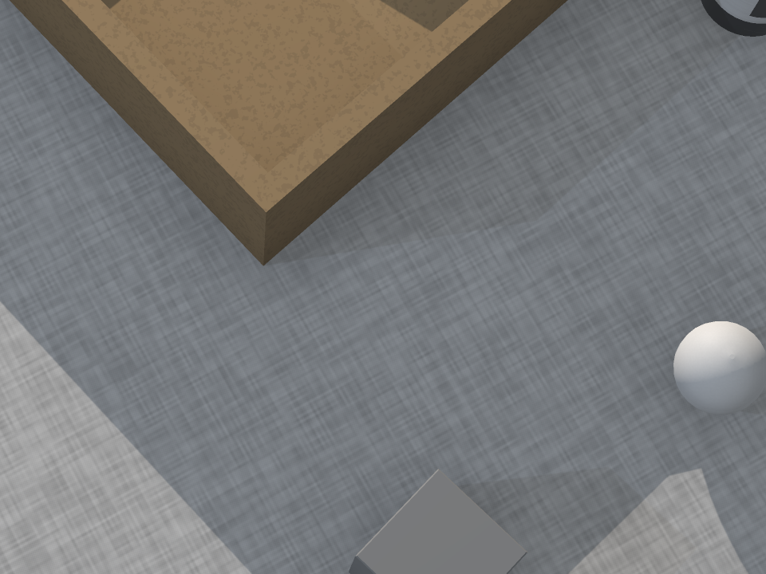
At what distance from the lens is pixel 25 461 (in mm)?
815

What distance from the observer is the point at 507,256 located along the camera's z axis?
855mm

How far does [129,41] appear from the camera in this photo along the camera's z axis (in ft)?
2.591

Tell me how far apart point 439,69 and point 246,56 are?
105 millimetres

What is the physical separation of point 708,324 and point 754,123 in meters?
0.112

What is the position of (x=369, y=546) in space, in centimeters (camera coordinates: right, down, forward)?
(-0.5, 10.2, 76.7)

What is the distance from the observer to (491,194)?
863 mm

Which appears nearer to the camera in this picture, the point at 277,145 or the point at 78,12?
the point at 78,12

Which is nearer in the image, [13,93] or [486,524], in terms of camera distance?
[486,524]

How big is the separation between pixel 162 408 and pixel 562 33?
0.250m

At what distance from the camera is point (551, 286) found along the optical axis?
85.3 centimetres

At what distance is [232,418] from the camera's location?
0.827 meters

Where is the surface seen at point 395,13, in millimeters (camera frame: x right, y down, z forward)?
(6, -124, 880)

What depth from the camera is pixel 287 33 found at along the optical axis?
873 mm

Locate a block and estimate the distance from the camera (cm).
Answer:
(439, 537), 77.0 cm

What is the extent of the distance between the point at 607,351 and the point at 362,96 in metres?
0.160

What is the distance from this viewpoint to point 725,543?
82.7 centimetres
